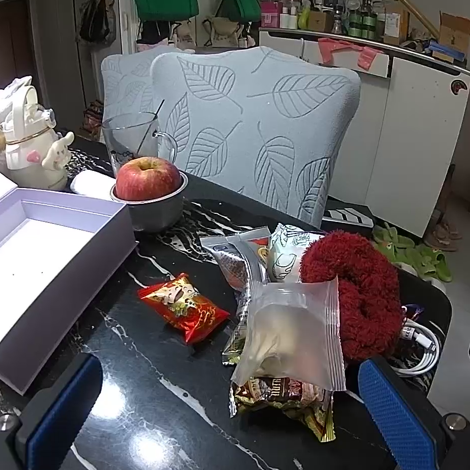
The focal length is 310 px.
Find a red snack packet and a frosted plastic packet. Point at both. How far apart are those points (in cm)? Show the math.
Red snack packet: at (177, 301), depth ~ 25.8 cm
Frosted plastic packet: at (294, 339), depth ~ 18.7 cm
Gap in the image plane ~ 8.6 cm
Depth gap = 25.8 - 18.7 = 7.1 cm
Total distance = sqrt(gap in the image plane**2 + depth gap**2) = sqrt(8.6**2 + 7.1**2) = 11.2 cm
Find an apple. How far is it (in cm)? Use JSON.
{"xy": [148, 178], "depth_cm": 33.2}
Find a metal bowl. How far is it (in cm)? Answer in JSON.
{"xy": [157, 214], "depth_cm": 35.2}
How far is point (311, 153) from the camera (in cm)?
48.7
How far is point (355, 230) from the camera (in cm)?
148.3
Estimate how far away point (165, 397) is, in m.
0.228
